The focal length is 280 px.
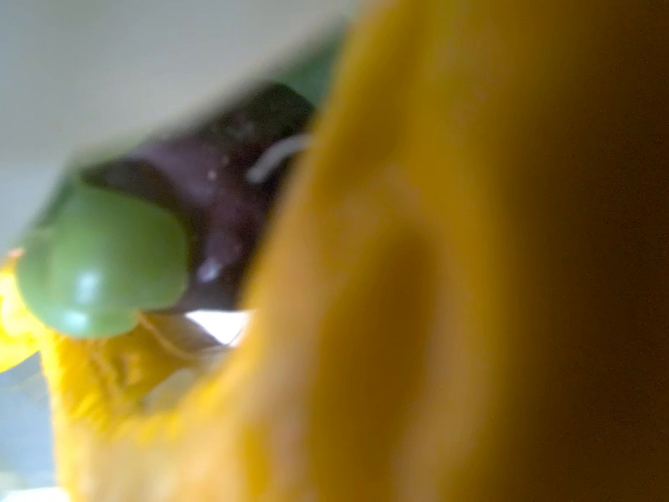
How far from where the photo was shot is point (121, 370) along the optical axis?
7.9 centimetres

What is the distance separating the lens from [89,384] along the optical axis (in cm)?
7.8

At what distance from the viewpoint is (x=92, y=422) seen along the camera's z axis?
74 mm

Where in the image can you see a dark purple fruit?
(223, 195)

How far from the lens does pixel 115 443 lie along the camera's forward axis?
70 millimetres

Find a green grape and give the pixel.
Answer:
[101, 260]
